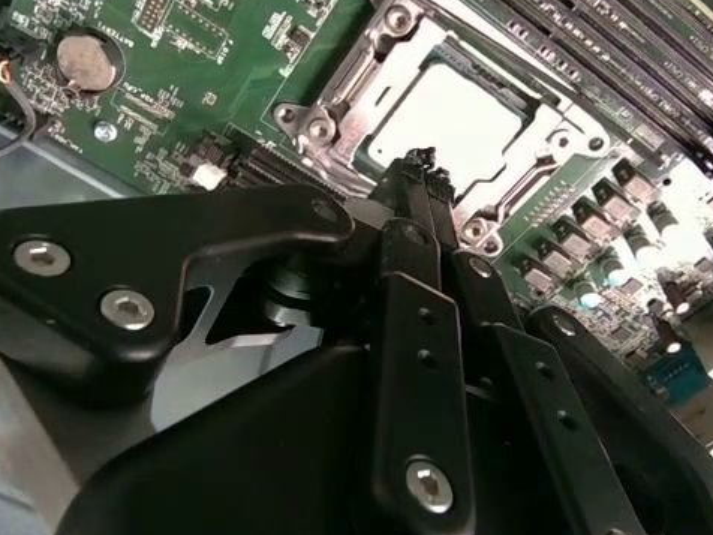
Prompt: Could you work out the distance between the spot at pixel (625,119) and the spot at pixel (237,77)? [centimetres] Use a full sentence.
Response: The vector from the spot at pixel (625,119) to the spot at pixel (237,77) has a length of 13.5 cm.

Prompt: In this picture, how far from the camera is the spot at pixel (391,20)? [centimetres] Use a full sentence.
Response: The distance between the lens and the spot at pixel (391,20) is 18.0 cm.

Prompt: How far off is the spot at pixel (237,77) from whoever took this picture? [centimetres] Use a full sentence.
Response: The picture puts the spot at pixel (237,77) at a depth of 20.2 cm.

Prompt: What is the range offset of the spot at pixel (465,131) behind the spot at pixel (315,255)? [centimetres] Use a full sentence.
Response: How much farther the spot at pixel (465,131) is than the spot at pixel (315,255) from the camera: 9.1 cm.

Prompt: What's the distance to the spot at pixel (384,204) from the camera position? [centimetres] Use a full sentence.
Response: The spot at pixel (384,204) has a depth from the camera of 15.0 cm.

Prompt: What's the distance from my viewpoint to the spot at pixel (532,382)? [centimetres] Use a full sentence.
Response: The z-distance from the camera to the spot at pixel (532,382) is 8.8 cm.

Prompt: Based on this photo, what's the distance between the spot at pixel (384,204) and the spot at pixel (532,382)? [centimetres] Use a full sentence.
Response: A string stretched from the spot at pixel (384,204) to the spot at pixel (532,382) would measure 7.3 cm.

